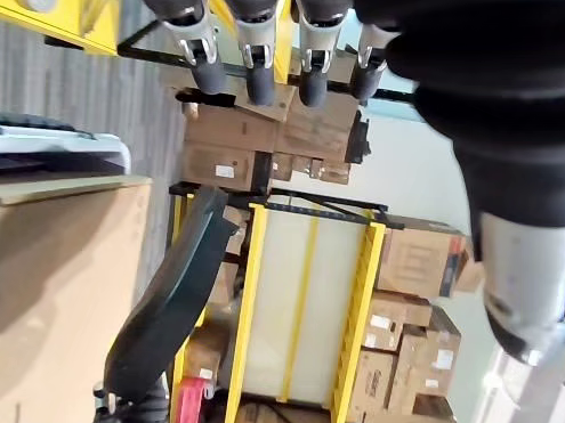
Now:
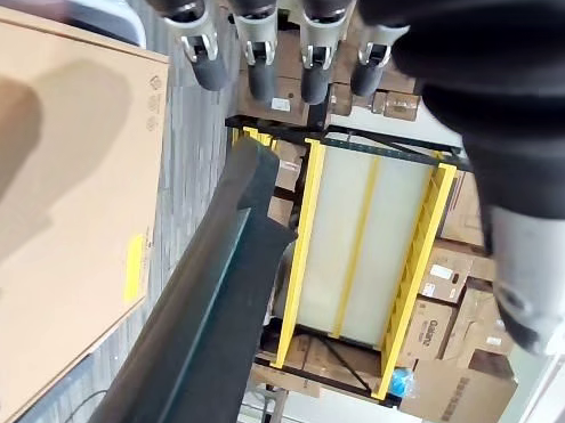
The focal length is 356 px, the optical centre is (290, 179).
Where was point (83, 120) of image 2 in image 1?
[95, 246]
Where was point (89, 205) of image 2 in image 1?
[92, 315]
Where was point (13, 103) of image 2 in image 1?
[56, 249]
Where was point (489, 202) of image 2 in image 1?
on the gripper
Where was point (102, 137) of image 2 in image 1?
[105, 256]
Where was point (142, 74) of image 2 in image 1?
[134, 197]
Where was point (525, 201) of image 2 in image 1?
on the gripper
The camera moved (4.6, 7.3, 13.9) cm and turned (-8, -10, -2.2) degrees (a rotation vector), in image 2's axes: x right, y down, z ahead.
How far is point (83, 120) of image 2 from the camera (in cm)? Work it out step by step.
Match in image 1: (95, 246)
Lens distortion: small
Without the rotation = (95, 246) rotated by (8, 10, 2.2) degrees = (170, 187)
Parallax in x = 170 − 83 = 87 px
Pixels from centre = 170 − 290 = -120 px
Depth = (focal length × move right − pixels from centre × move ahead) / parallax = (356 × 4.6 − (-120) × 13.9) / 87 = (1637.6 − (-1668)) / 87 = 3305.6 / 87 = 38.0 cm
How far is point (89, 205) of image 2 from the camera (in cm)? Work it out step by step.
Match in image 1: (92, 315)
Lens distortion: small
Without the rotation = (92, 315) rotated by (8, 10, 2.2) degrees = (169, 247)
Parallax in x = 169 − 89 = 80 px
Pixels from centre = 169 − 290 = -121 px
Depth = (focal length × move right − pixels from centre × move ahead) / parallax = (356 × 4.6 − (-121) × 13.9) / 80 = (1637.6 − (-1681.9)) / 80 = 3319.5 / 80 = 41.5 cm
